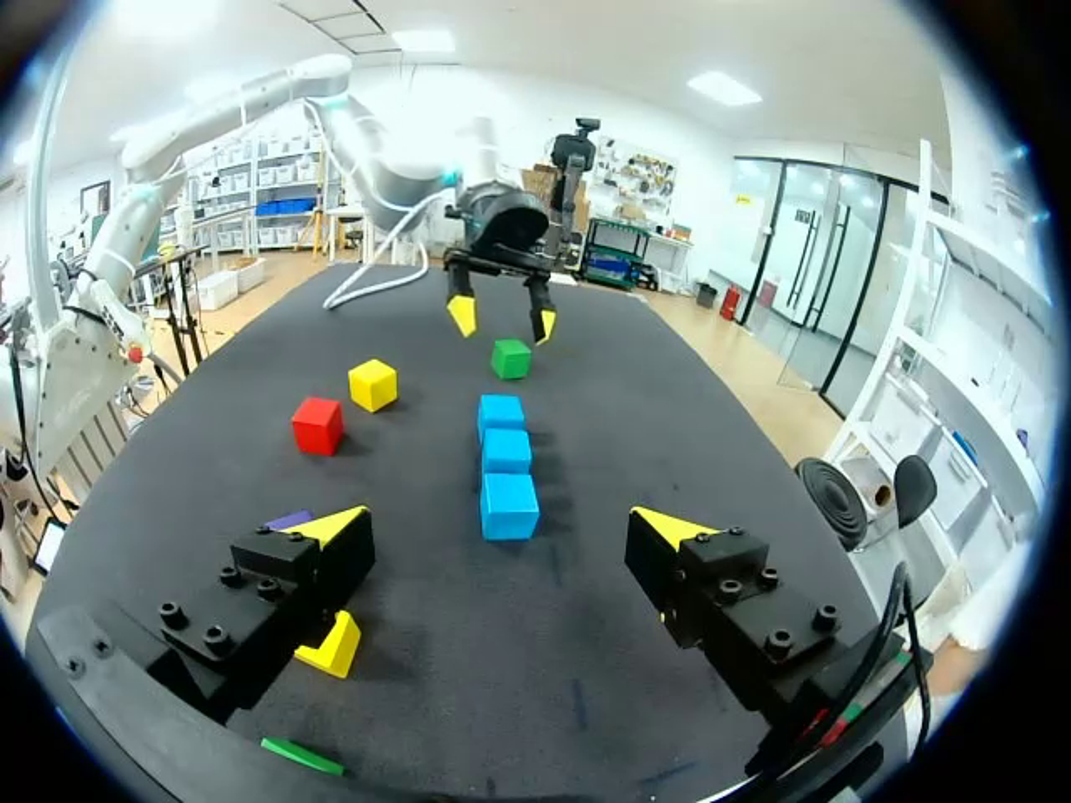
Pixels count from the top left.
[request] For a time-of-flight sensor at the lens, would the blue cube at (507, 497) or the green cube at (511, 358) return its echo earlier? Choose the blue cube at (507, 497) or the green cube at (511, 358).
[A] the blue cube
[B] the green cube
[reply] A
[request] Would the blue cube at (507, 497) lead if the blue cube at (507, 497) and the green cube at (511, 358) got reeled in toward the camera together?
[A] no
[B] yes
[reply] B
[request] Turned upside down by a half turn, would the image show the yellow cube at (374, 380) in its right half?
[A] no
[B] yes
[reply] B
[request] Which of the green cube at (511, 358) or the red cube at (318, 419) could be slid right, as the camera sees it, without getting any closer to the other?
[A] the red cube
[B] the green cube
[reply] B
[request] Tapping the red cube at (318, 419) on its right side as the camera sees it: will that move the red cube at (318, 419) away from the green cube at (511, 358)?
[A] no
[B] yes
[reply] B
[request] On a centred gripper, which side is a bumper pad against the yellow cube at (374, 380) least needed, left or right?
[A] left
[B] right
[reply] B
